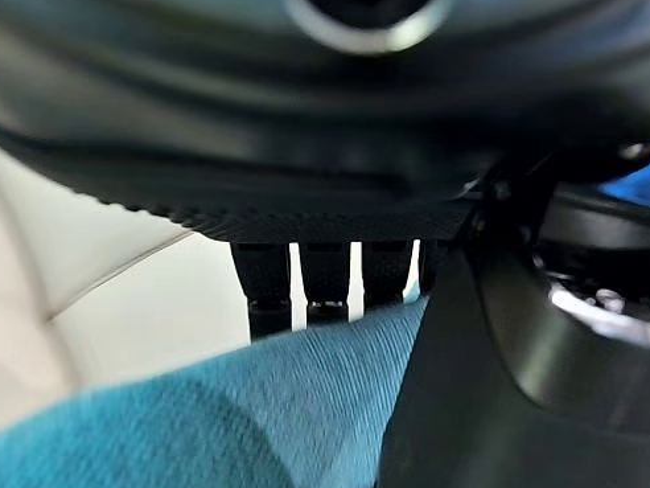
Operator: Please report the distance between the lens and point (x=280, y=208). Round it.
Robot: 8 centimeters
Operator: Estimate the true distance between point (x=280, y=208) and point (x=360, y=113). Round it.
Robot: 3 centimeters
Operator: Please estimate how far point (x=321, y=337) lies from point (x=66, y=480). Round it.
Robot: 6 centimeters
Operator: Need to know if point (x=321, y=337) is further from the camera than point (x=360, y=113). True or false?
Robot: true
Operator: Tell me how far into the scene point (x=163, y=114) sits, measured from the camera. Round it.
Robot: 6 centimeters
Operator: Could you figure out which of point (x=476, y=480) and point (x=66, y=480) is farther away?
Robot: point (x=66, y=480)
